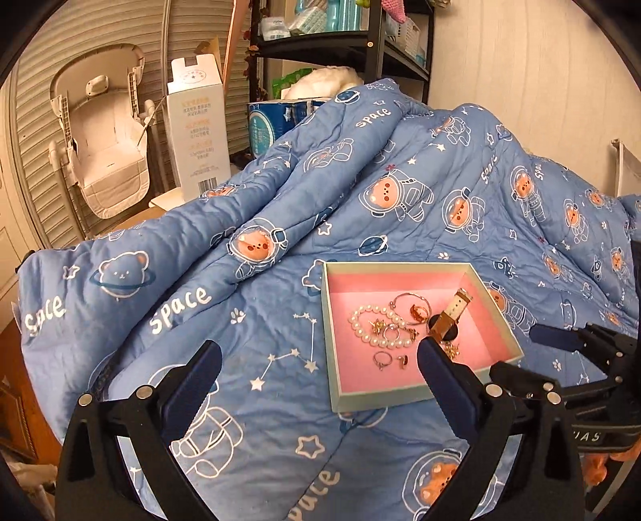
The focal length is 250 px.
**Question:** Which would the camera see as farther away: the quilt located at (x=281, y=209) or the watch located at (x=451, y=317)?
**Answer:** quilt

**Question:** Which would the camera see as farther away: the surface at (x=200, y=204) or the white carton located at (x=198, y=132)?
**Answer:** white carton located at (x=198, y=132)

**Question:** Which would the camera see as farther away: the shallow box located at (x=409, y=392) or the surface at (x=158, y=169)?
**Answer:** surface at (x=158, y=169)

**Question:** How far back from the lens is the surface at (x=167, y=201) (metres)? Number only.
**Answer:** 0.507

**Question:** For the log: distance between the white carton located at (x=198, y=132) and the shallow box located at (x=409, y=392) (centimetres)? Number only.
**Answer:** 52.7

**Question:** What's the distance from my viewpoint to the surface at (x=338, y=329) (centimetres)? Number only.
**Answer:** 25.9

